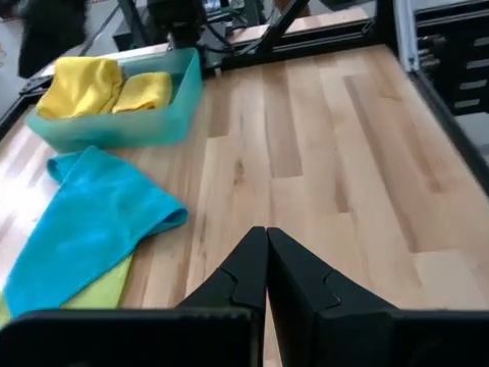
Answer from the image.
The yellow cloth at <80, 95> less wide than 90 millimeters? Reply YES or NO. NO
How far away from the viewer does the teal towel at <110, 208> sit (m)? 0.396 meters
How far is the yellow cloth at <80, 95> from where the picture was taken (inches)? 21.5 inches
